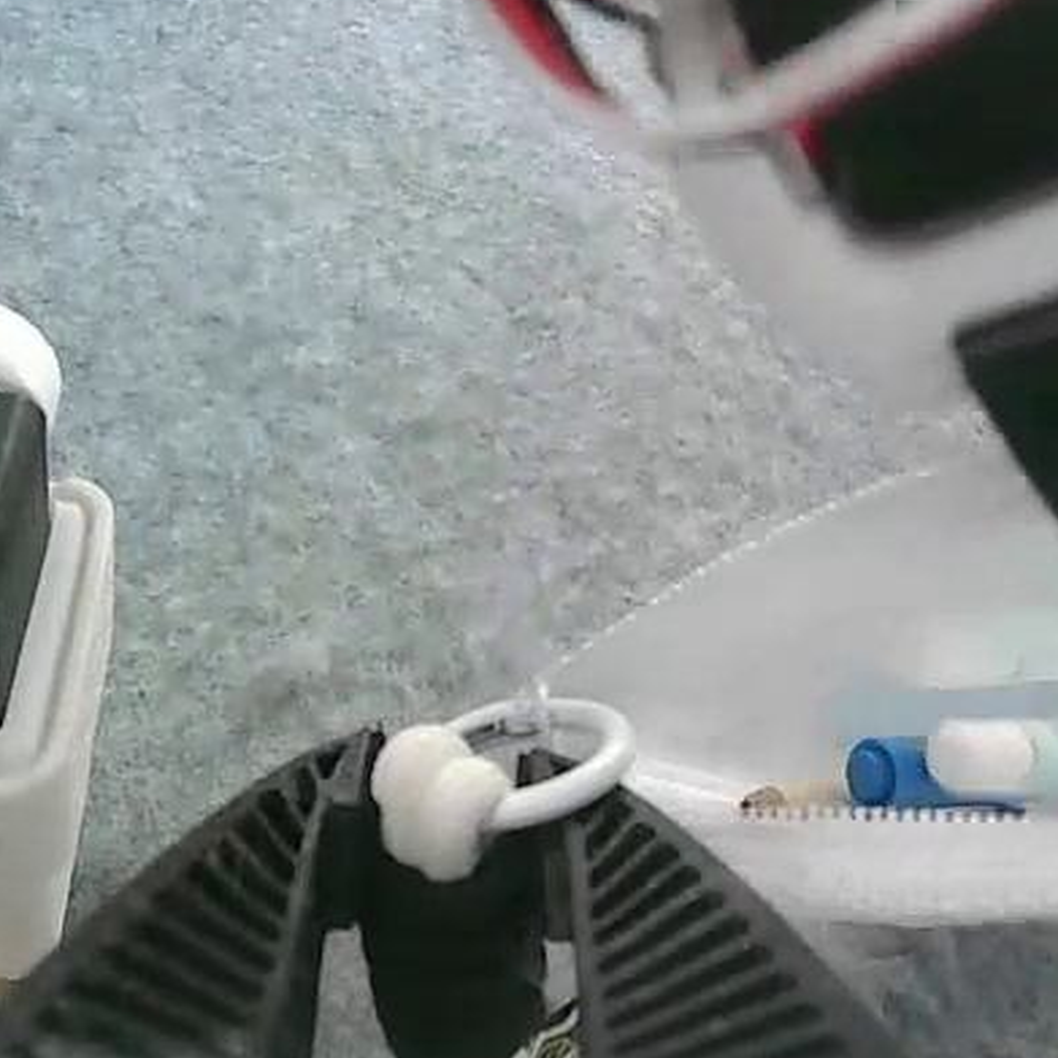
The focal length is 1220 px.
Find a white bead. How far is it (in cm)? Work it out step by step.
Location: (439, 802)
Opposite edges: (401, 862), (463, 739)
Size in the image = sqrt((463 - 401)^2 + (862 - 739)^2) = 138 px
True size ≈ 1.3 cm
Distance = focal length * true size / size in the image = 1220 * 1.3 / 138 = 11.5 cm
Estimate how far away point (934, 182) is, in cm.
7.8
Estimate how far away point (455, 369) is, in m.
0.38
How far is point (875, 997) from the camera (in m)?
0.27
